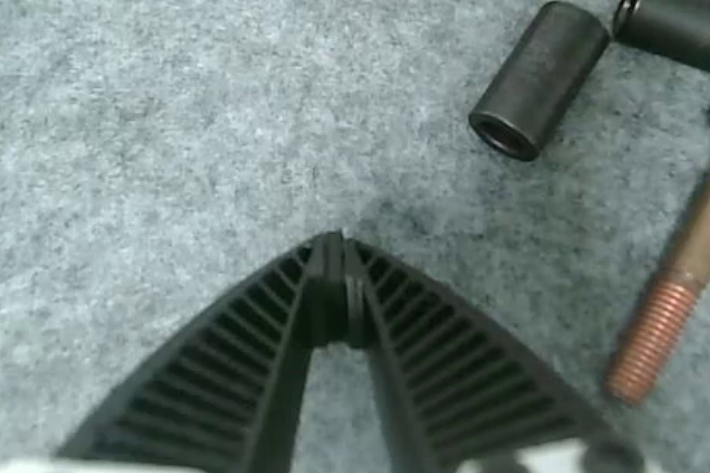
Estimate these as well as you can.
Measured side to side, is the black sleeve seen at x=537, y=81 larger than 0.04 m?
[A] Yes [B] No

[B]

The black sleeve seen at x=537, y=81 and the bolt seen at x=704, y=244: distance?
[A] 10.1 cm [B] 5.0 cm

[B]

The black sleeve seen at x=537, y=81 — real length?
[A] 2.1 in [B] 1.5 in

[B]

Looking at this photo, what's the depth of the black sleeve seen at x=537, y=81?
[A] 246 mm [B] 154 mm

[B]

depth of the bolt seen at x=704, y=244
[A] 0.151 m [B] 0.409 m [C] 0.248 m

[A]

